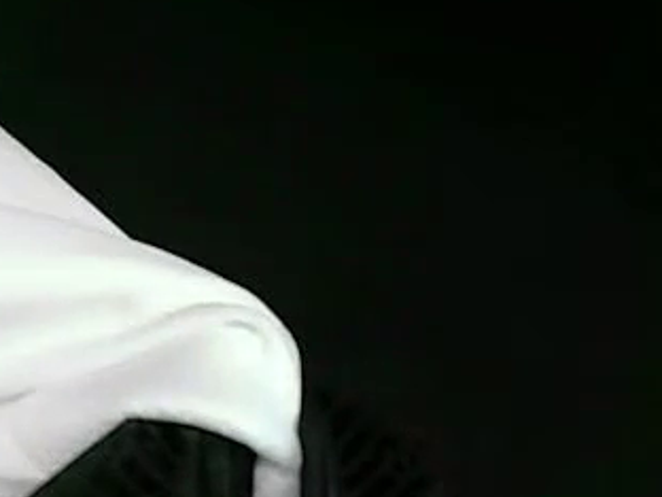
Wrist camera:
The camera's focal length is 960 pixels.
Prompt: depth from camera for the surface at (552,158)
I need it in metres. Round it.
Response: 0.23 m

Prompt: Is the surface at (266,64) farther from the camera than the surface at (15,326), or is it the other way around?
Response: The surface at (266,64)

Prompt: Find the real distance, not the image one, between the surface at (266,64) and the surface at (552,158). I need it in metres. Round it.
Response: 0.07 m

Prompt: How far off is the surface at (450,213) from whoever took this picture (metres)? Round it.
Response: 0.23 m

Prompt: What's the depth to the surface at (527,447) (metres)? Round it.
Response: 0.23 m

Prompt: Please report the distance between the lens and the surface at (503,449). I need it in metres. Round it.
Response: 0.23 m

Prompt: How far apart, point to point, are the surface at (15,326) and the surface at (450,213) (metres)? Round it.
Response: 0.12 m

Prompt: Where along the depth axis is the surface at (582,483), counting from the camera (metres)? Round it.
Response: 0.23 m

